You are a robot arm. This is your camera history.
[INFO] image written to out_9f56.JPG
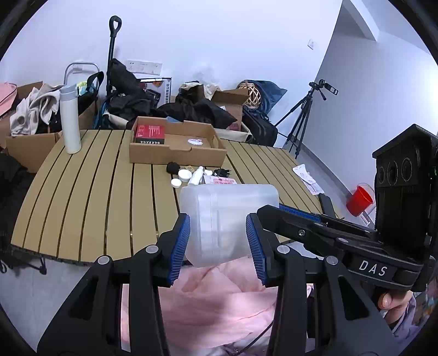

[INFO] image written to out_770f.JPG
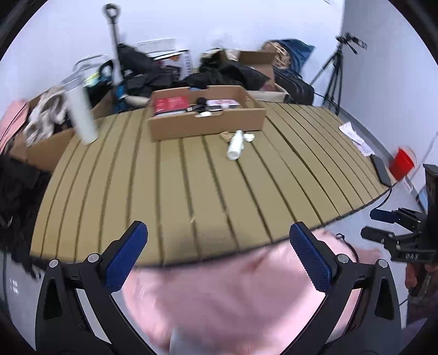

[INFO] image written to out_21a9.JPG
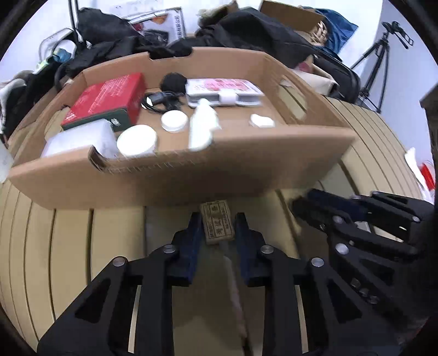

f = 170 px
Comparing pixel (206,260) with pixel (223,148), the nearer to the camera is pixel (223,148).
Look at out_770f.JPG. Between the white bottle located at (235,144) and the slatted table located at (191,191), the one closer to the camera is the slatted table.
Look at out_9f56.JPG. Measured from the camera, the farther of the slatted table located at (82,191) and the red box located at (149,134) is the red box.
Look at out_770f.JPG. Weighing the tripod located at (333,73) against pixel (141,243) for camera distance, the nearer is pixel (141,243).
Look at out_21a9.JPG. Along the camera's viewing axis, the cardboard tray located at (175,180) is 10.8 centimeters out.
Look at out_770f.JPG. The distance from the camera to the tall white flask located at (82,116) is 33.9 centimeters.
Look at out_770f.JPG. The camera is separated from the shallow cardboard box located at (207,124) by 41.4 centimeters.
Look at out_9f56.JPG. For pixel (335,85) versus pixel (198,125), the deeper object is pixel (335,85).
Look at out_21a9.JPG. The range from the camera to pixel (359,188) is 16.1 centimeters.
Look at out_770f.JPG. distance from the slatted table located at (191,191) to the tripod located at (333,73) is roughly 132.4 centimeters
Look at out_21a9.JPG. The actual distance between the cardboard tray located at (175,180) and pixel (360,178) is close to 23.4 centimeters.
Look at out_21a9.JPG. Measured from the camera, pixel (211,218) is 12.1 centimeters away.
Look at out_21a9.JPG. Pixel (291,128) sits 9.2 centimeters from the camera.
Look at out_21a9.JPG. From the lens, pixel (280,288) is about 5.1 centimeters away.
